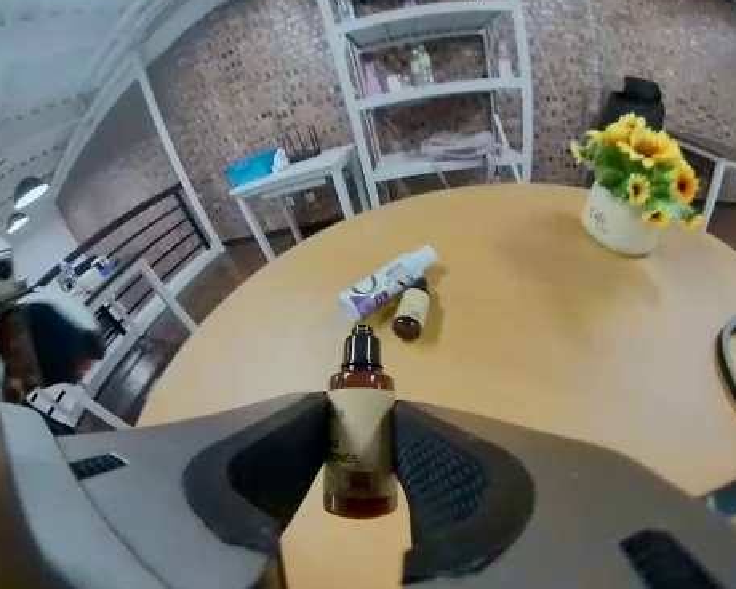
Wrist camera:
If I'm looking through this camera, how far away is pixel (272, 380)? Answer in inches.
approx. 10.1 inches
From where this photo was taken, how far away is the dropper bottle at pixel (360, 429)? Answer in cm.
approx. 9.9 centimetres
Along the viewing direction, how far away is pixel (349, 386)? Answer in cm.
approx. 10.3 centimetres
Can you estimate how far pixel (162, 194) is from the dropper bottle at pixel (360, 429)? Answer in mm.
approx. 3249 millimetres
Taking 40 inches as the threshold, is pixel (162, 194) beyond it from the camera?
yep
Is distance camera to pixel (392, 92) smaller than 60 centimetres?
nope
